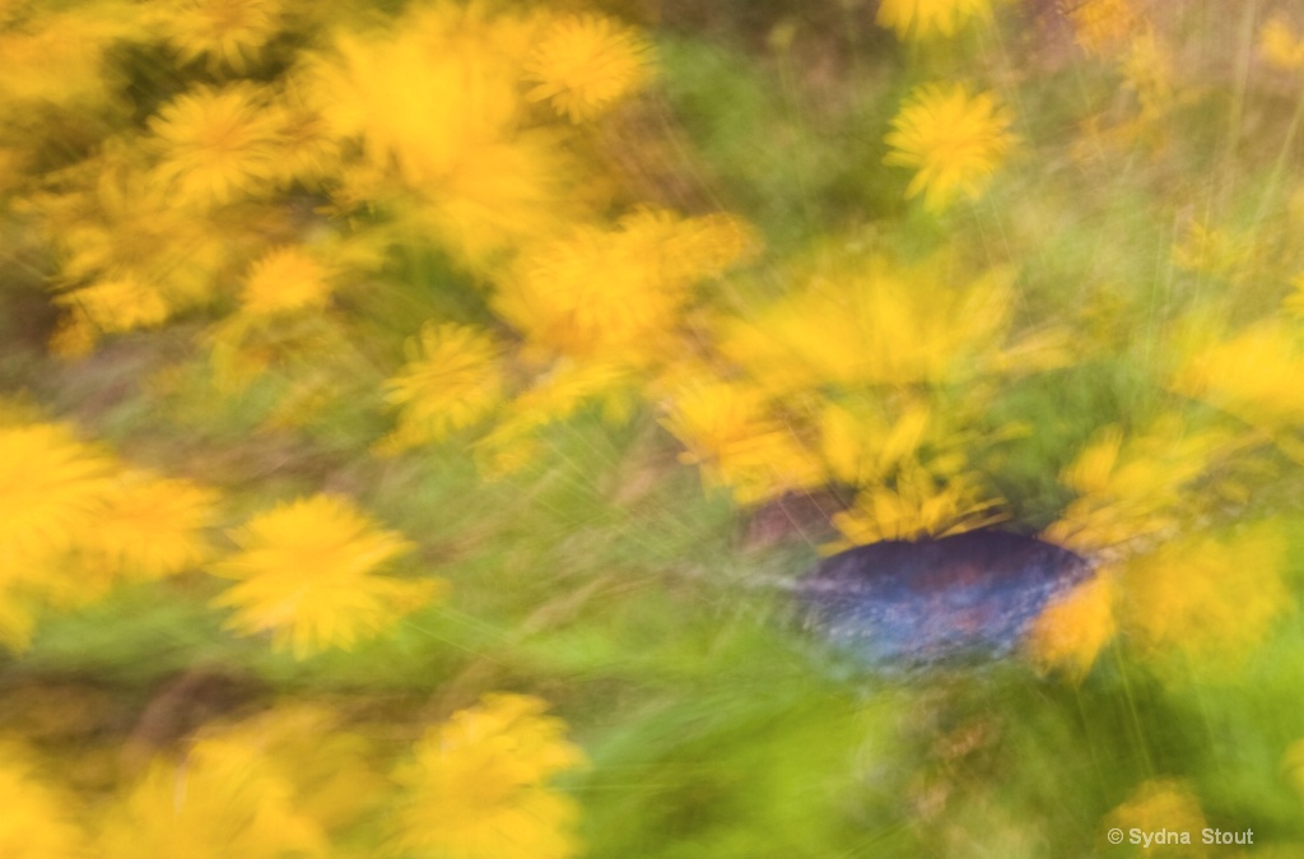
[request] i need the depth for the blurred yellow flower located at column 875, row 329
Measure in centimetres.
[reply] Maybe 24.0cm.
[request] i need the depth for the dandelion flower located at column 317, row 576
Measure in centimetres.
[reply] Maybe 20.7cm.
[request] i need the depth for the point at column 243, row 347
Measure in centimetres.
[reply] Maybe 23.3cm.
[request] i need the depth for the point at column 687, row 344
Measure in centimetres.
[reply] Maybe 23.5cm.
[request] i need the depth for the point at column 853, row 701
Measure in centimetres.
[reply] Maybe 23.1cm.
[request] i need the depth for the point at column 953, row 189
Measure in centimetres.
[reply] Maybe 24.8cm.
